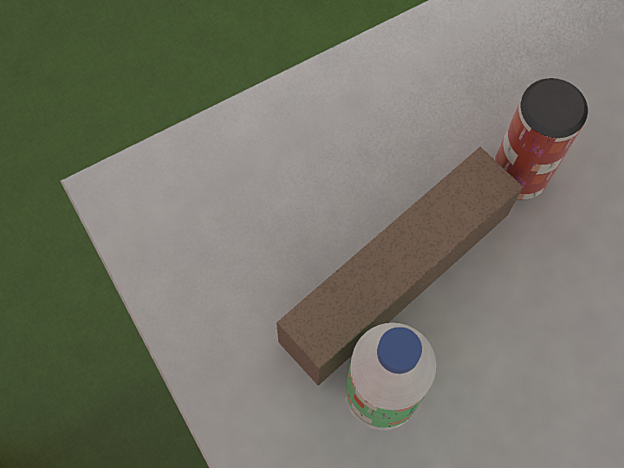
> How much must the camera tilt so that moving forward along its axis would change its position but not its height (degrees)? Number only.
69
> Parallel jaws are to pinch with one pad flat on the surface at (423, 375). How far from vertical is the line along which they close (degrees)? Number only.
60
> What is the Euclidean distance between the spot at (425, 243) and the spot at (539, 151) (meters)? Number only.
0.12
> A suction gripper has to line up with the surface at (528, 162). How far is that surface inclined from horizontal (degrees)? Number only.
90
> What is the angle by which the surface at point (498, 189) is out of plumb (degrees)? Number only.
90
